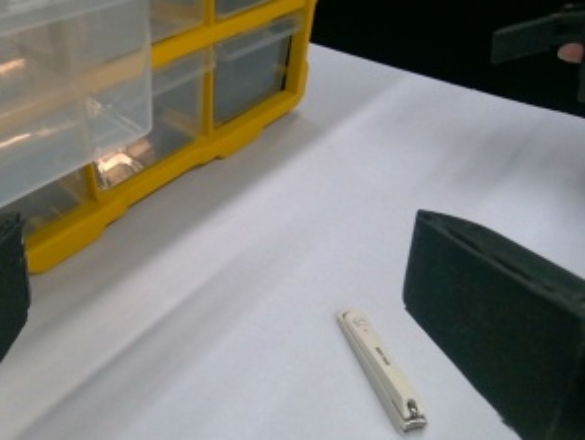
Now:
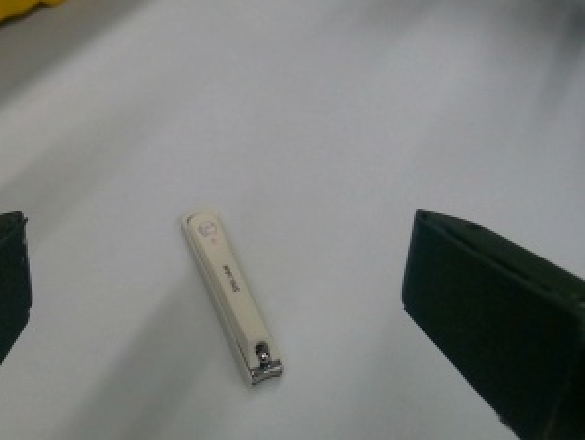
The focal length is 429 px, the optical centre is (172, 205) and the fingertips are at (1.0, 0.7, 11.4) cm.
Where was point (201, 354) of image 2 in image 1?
[361, 408]
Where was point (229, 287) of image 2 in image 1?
[382, 361]
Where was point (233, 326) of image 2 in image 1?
[387, 387]
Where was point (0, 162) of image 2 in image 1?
[203, 264]
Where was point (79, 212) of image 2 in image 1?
[263, 303]
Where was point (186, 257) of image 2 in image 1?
[342, 340]
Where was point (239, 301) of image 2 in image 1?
[391, 371]
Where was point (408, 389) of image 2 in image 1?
out of view
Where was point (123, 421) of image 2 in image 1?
out of view
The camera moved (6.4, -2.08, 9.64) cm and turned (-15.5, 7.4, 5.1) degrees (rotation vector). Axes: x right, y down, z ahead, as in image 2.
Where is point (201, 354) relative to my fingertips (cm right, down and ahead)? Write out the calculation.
Match in image 1: (361, 408)
Lens distortion: small
Without the rotation = (361, 408) rotated by (15.5, -7.4, -5.1) degrees = (297, 261)
Shift in x = 297 - 201 = 96 px
Pixels from centre = 297 - 172 = 125 px
Depth = (focal length × move right - pixels from centre × move ahead) / shift = (429 × 6.4 - 125 × 9.64) / 96 = (2745.6 - 1205) / 96 = 1540.6 / 96 = 16.0 cm
Right of the camera = (x - centre x) × depth / focal length = (201 - 172) × 16.0 / 429 = 1.1 cm
Down from the camera = (y - centre y) × depth / focal length = (354 - 205) × 16.0 / 429 = 5.6 cm
Offset = (right, down, depth) - fingertips = (1.1, 5.6, 16.0) - (1.0, 0.7, 11.4) = (0.1, 4.9, 4.6) cm
If I closed now, would that point be between the fingertips? no
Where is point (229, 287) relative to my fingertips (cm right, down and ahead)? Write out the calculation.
Match in image 1: (382, 361)
Lens distortion: small
Without the rotation = (382, 361) rotated by (15.5, -7.4, -5.1) degrees = (315, 219)
Shift in x = 315 - 229 = 86 px
Pixels from centre = 315 - 172 = 143 px
Depth = (focal length × move right - pixels from centre × move ahead) / shift = (429 × 6.4 - 143 × 9.64) / 86 = (2745.6 - 1378.52) / 86 = 1367.08 / 86 = 15.9 cm
Right of the camera = (x - centre x) × depth / focal length = (229 - 172) × 15.9 / 429 = 2.1 cm
Down from the camera = (y - centre y) × depth / focal length = (287 - 205) × 15.9 / 429 = 3.0 cm
Offset = (right, down, depth) - fingertips = (2.1, 3.0, 15.9) - (1.0, 0.7, 11.4) = (1.1, 2.3, 4.5) cm
If I closed now, would that point be between the fingertips? no
